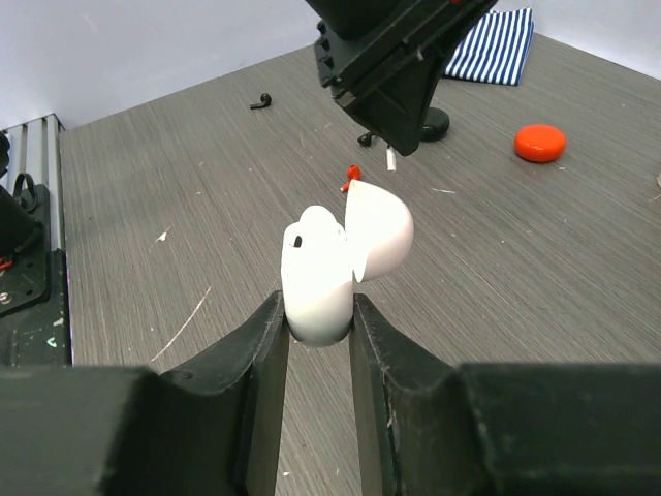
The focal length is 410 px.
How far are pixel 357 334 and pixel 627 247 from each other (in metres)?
0.339

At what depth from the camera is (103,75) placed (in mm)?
634

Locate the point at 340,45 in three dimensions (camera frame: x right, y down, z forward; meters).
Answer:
(0.009, -0.117, 0.229)

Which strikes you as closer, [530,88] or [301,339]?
[301,339]

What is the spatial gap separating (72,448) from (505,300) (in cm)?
33.1

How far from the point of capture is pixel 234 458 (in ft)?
0.212

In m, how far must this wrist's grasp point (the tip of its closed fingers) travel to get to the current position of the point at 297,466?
0.164

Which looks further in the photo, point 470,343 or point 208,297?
point 208,297

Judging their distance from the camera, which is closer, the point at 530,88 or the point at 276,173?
the point at 276,173

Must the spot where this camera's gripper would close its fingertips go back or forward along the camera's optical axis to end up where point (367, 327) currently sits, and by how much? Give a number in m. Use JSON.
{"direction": "back", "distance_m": 0.043}

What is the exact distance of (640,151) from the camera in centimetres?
40.9

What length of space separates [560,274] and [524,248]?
36mm

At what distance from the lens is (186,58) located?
66.5 cm

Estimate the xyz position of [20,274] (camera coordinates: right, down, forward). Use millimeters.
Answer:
(-300, 21, 395)

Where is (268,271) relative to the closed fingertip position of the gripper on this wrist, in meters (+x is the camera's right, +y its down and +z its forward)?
(-0.050, -0.001, 0.221)

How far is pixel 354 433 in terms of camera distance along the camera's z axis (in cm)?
26.9

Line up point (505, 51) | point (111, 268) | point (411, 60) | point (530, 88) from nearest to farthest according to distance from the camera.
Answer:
point (411, 60)
point (111, 268)
point (530, 88)
point (505, 51)

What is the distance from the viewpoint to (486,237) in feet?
1.190

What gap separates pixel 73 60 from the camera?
60.5 centimetres

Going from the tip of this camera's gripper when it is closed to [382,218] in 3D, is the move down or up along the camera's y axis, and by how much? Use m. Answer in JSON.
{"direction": "up", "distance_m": 0.027}

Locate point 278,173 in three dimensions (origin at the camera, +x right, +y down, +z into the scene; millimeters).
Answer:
(-53, -91, 465)

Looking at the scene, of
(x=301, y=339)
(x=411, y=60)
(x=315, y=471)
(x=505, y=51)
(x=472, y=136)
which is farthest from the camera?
(x=505, y=51)

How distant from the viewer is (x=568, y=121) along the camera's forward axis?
0.457 m

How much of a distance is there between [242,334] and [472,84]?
543 mm

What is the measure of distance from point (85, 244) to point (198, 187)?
0.134 metres

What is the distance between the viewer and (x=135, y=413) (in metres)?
0.038

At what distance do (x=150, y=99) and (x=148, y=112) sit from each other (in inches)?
3.85
